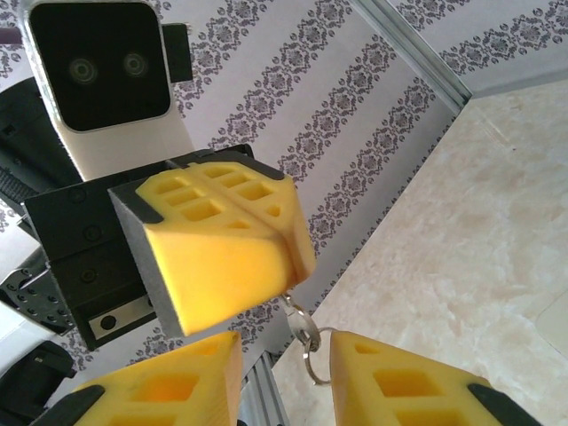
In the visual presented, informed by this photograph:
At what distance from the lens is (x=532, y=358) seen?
0.341 m

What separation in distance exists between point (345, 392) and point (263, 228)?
42 mm

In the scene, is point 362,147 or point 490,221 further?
point 362,147

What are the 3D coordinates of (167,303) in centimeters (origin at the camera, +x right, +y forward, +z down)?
(-3.5, 10.4, 2.6)

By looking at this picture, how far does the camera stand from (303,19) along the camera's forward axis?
0.701m

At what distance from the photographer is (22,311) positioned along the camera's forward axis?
0.816 ft

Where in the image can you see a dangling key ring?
(303,327)

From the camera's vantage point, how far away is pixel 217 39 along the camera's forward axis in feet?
2.201

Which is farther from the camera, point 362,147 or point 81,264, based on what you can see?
point 362,147

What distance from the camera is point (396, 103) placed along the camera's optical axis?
77.4 centimetres

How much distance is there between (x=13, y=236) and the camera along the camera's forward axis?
0.592m

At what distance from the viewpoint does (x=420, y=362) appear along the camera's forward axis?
0.072 metres

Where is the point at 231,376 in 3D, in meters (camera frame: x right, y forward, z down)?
(-0.012, 0.077, 0.036)

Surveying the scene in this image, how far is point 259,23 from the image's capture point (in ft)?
2.242

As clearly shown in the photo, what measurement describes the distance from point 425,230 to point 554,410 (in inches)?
12.80

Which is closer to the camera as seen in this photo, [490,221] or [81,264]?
[81,264]

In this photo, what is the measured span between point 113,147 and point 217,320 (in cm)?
8.7

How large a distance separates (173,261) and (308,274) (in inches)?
1.42
